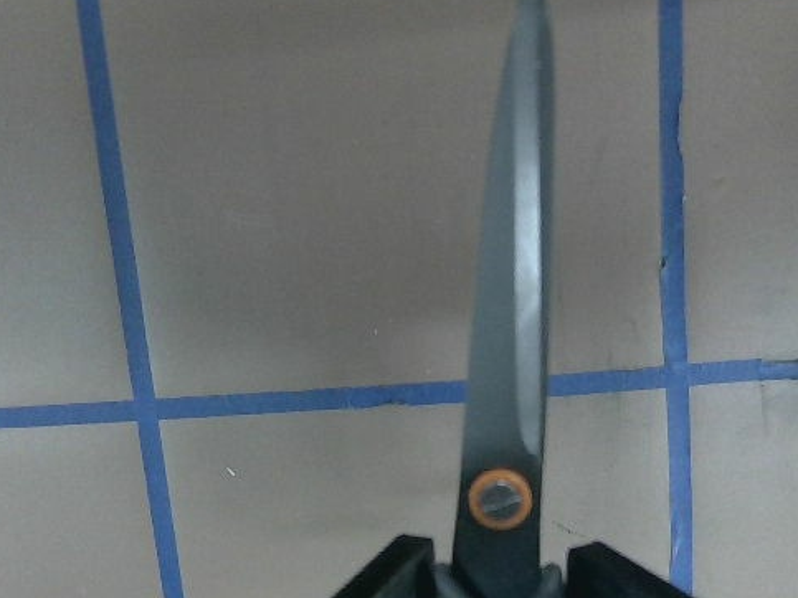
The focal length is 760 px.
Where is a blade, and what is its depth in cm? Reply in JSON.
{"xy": [494, 560], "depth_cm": 13.7}
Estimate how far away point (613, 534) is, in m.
0.339
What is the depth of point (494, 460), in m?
0.140
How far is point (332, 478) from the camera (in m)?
0.338
